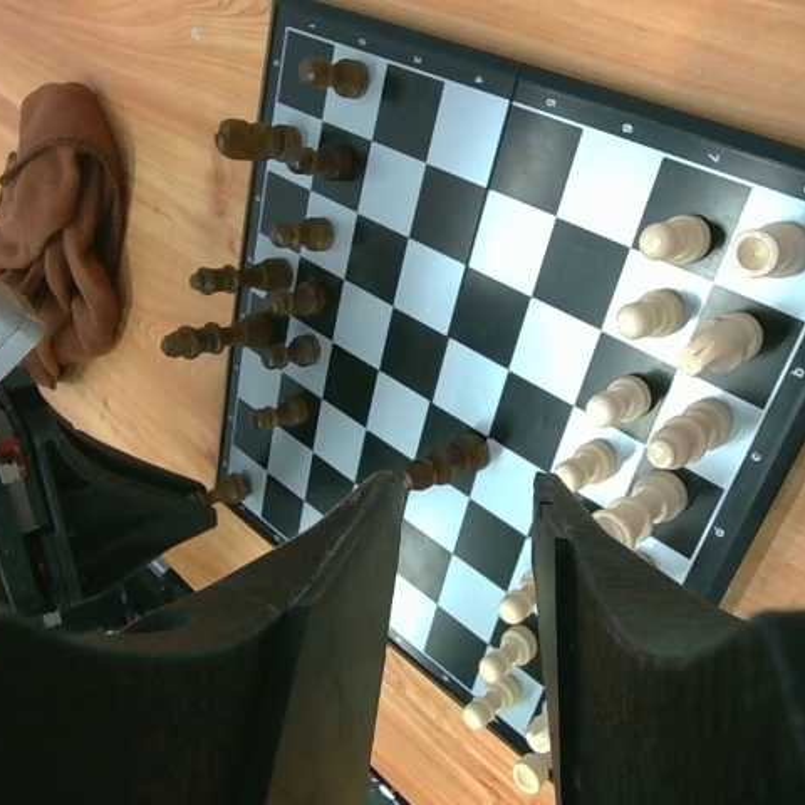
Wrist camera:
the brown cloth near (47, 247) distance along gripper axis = 296 mm
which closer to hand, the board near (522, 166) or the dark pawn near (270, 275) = The board
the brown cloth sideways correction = Left: 286 mm
